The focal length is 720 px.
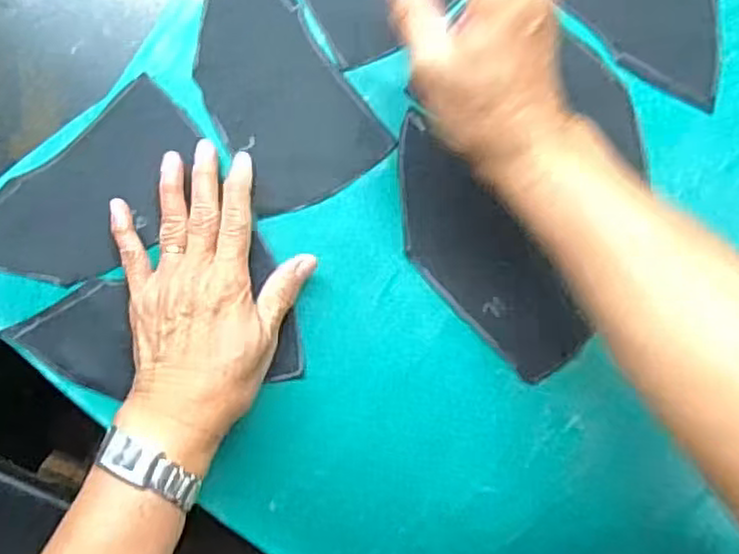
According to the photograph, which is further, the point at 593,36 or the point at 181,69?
the point at 593,36

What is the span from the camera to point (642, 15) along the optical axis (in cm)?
48.3

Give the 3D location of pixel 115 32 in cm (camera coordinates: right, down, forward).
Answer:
(-16.4, -15.9, 43.0)

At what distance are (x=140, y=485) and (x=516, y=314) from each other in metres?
0.243

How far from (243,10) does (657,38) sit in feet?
0.843

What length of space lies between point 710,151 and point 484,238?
0.145m

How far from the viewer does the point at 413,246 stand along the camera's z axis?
46.1cm

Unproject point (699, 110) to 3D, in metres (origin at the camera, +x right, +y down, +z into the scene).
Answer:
(0.192, -0.104, 0.485)

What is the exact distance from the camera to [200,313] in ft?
1.309

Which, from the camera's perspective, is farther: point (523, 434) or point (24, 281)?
point (523, 434)

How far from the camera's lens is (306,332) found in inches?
17.72

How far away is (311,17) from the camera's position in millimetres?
449

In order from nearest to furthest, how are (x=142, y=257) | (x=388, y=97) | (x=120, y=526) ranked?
(x=120, y=526) → (x=142, y=257) → (x=388, y=97)

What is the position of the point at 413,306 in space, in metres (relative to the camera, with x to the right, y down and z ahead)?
(0.022, 0.017, 0.463)

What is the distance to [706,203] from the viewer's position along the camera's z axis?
18.96 inches

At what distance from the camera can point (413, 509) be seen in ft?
1.572

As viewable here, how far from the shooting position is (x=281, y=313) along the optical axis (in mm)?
423

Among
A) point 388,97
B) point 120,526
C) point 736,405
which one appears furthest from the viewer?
point 388,97

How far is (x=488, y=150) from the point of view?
357 mm

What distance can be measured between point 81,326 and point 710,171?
1.294ft

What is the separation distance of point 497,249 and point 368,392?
11.8 centimetres

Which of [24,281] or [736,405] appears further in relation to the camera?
[24,281]

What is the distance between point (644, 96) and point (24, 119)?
389 millimetres
